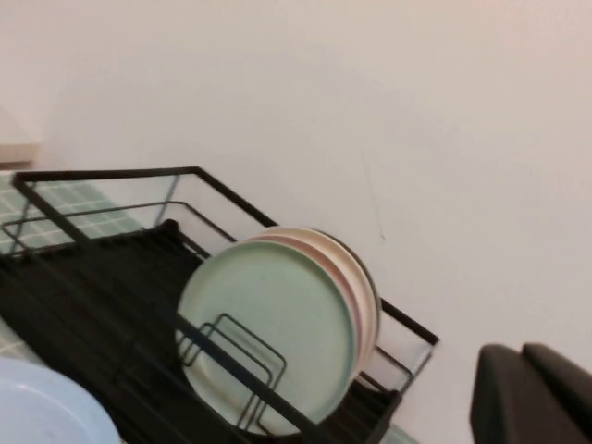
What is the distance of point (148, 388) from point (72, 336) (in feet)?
0.283

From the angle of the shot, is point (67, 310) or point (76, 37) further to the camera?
point (76, 37)

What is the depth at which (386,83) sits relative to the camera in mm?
603

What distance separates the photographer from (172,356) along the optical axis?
53.0cm

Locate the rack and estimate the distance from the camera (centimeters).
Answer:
(93, 278), 59.2 centimeters

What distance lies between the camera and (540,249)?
568 mm

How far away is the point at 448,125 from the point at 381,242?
14.5 centimetres

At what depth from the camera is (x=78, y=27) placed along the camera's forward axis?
746mm

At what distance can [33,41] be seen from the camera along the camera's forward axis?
77.6 centimetres

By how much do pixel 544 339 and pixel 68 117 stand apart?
2.145ft

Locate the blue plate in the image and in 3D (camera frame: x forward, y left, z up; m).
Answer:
(42, 407), at (0.440, 0.192, -0.140)

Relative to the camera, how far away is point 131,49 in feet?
2.360

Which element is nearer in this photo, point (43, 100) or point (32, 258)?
point (32, 258)

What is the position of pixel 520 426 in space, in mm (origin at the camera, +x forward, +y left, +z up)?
(82, -34, -29)

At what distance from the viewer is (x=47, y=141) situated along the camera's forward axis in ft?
2.602

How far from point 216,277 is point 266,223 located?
0.521ft

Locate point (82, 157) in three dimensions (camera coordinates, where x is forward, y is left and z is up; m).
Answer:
(0.774, 0.283, 0.097)

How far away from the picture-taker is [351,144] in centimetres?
62.7
